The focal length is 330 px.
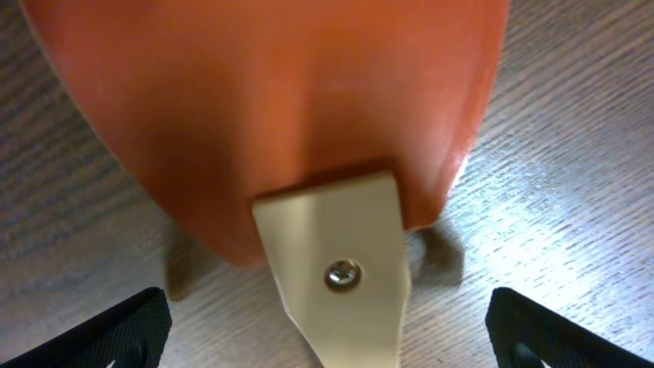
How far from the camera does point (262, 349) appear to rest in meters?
0.11

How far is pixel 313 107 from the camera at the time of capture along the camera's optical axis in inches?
3.08

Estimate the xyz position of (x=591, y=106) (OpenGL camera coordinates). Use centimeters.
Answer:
(7.4, 2.1, -9.1)

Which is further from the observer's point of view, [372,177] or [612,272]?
[612,272]

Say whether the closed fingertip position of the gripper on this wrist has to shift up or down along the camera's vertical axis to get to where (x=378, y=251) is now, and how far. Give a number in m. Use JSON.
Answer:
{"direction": "up", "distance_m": 0.018}

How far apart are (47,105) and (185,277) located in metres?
0.06

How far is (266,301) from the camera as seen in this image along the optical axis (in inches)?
4.05

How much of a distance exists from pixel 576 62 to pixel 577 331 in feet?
0.22

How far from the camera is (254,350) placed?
108 mm

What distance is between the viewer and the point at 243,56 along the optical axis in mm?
74

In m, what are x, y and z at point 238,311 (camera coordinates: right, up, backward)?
(-0.027, -0.040, -0.103)

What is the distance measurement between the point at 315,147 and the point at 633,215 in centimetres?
10.3

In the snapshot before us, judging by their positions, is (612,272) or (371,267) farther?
(612,272)

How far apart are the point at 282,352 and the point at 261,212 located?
0.06 meters

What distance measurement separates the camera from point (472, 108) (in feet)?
0.27

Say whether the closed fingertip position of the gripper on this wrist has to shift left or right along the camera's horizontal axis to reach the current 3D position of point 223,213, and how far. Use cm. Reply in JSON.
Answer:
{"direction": "left", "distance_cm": 2.5}

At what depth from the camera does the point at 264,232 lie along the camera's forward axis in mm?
79

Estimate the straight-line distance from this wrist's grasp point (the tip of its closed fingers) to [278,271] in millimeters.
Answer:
22

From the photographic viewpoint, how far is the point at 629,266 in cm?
10.8

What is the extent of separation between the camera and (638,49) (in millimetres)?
87

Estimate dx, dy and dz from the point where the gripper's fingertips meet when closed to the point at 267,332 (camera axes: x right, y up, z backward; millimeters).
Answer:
(-18, -13, -12)

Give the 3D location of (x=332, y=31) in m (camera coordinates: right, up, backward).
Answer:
(0.002, 0.034, -0.075)

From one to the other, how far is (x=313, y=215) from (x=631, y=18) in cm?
9.6

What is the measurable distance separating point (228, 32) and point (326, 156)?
0.04 metres
